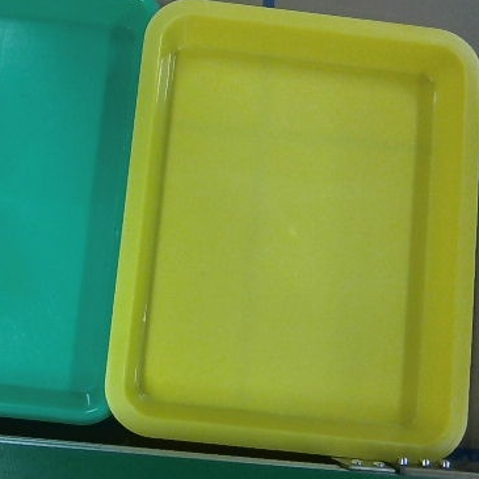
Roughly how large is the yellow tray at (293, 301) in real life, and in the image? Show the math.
True size ~ 32.9 cm
Opposite edges: (281, 448), (324, 16)
Apparent size = sqrt((324 - 281)**2 + (448 - 16)**2) = 434 px
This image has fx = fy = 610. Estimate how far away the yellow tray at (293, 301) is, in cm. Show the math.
Depth = focal length * true size / apparent size = 610 * 32.9 / 434 = 46.2 cm
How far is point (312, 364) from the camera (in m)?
0.465
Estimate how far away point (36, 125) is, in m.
0.480
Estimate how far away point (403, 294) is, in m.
0.474
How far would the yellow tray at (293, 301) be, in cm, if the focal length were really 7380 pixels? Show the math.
Depth = focal length * true size / apparent size = 7380 * 32.9 / 434 = 559.5 cm
